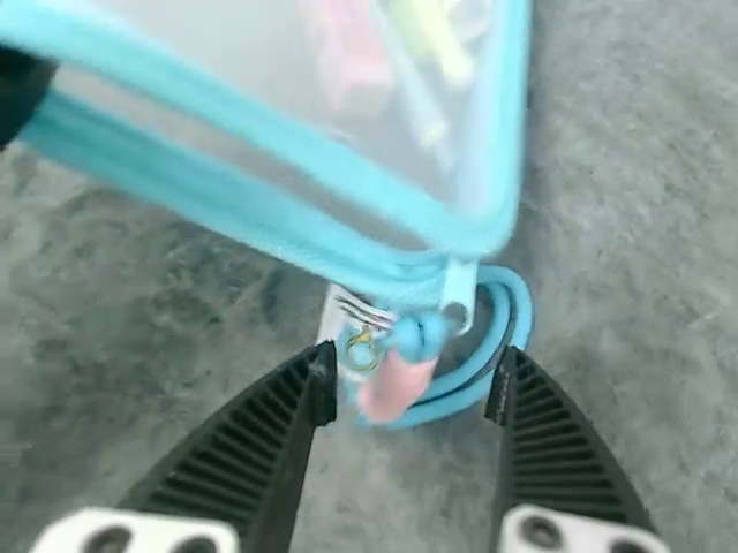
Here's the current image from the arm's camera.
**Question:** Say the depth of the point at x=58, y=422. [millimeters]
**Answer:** Close to 177 mm.

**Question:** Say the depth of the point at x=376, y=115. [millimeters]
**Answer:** Close to 190 mm.

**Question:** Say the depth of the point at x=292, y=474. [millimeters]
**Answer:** Close to 100 mm.

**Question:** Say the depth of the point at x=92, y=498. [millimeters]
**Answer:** Close to 171 mm.

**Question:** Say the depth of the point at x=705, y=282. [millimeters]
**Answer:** Close to 201 mm.

